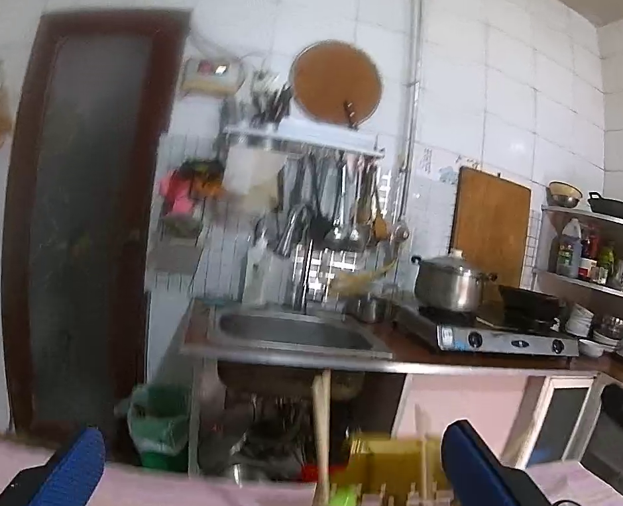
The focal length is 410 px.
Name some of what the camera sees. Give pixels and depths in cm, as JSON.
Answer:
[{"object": "green-tipped utensil", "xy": [342, 503], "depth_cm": 22.4}, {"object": "green bin", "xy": [158, 420], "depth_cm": 114.7}]

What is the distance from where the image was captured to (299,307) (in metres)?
1.499

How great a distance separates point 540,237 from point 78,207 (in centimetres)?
207.9

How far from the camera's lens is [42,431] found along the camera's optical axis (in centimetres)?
140.5

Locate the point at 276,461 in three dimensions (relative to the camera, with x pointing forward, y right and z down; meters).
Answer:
(1.274, -0.112, 0.712)

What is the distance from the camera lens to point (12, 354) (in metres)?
1.355

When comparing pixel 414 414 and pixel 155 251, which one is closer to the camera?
pixel 414 414

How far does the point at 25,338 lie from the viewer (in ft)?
4.491

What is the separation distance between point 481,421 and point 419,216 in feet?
2.744

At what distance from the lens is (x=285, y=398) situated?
1091 mm

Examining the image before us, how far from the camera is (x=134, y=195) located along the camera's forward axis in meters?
1.430

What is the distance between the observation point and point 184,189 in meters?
1.411

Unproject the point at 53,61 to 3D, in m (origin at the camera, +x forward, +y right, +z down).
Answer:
(1.296, -1.005, -0.832)

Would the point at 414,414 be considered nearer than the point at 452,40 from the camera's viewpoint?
Yes

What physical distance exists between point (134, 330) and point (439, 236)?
1.304m

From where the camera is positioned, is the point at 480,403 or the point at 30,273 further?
the point at 30,273

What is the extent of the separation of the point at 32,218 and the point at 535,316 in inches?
77.65

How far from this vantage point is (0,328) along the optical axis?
1336 millimetres
